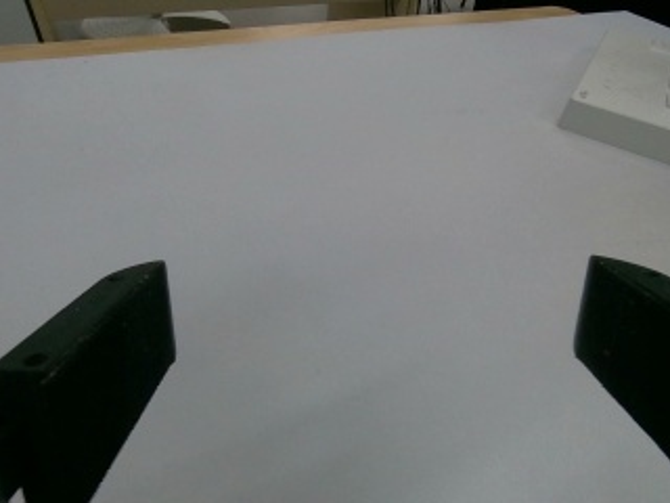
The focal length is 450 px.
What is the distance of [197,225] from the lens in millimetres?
233

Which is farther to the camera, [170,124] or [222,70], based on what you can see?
[222,70]

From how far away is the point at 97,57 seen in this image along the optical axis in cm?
36.6

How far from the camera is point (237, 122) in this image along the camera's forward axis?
312 millimetres

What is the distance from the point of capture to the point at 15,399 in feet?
0.18

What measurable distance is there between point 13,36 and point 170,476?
1.43 metres

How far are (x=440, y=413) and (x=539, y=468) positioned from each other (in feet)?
0.12

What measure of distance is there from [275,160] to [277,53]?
0.568 ft

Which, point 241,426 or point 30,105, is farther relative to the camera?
point 30,105

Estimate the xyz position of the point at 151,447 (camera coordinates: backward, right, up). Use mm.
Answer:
(-151, -62, -66)

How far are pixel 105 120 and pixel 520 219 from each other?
0.888 ft

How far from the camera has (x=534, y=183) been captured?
0.29m

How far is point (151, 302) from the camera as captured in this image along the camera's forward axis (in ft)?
0.27

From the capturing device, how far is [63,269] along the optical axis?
0.20m

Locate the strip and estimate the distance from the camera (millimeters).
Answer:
(633,95), 352 millimeters

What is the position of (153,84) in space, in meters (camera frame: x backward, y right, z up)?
(-0.341, -0.138, 0.127)

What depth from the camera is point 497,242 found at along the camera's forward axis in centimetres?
24.8

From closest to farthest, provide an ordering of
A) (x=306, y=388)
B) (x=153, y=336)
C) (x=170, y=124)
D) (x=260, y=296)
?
(x=153, y=336)
(x=306, y=388)
(x=260, y=296)
(x=170, y=124)
